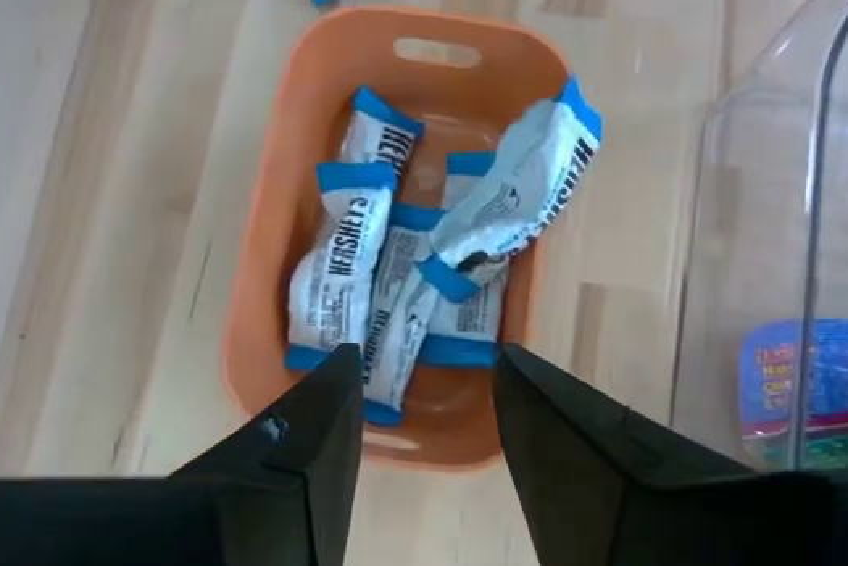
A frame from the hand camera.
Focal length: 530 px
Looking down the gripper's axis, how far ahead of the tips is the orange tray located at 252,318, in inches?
2.8
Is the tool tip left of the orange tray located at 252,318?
No
